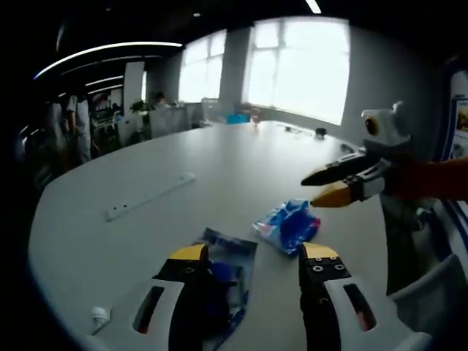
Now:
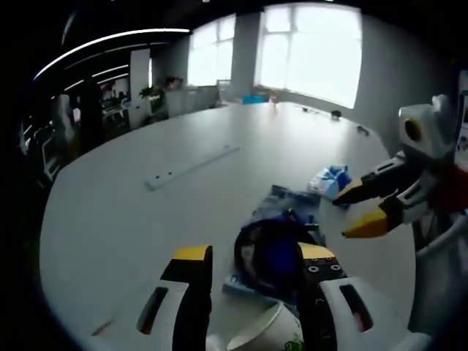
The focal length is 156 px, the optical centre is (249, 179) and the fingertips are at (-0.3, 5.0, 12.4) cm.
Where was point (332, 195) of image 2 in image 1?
[275, 241]
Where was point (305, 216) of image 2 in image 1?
[232, 268]
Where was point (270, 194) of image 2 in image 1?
[201, 238]
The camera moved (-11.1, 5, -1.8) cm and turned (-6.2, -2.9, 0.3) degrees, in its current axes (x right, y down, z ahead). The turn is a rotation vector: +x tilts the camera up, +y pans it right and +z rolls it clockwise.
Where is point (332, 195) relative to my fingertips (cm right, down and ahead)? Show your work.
Match in image 1: (275, 241)
Lens distortion: too large to triangulate
Estimated depth ≈ 29.1 cm
Right of the camera ≈ 17.3 cm
Down from the camera ≈ 3.3 cm
Offset = (right, down, depth) - fingertips = (17.3, 3.3, 29.1) - (-0.3, 5.0, 12.4) = (17.6, -1.7, 16.7) cm
Would the fingertips close on that exact spot? no
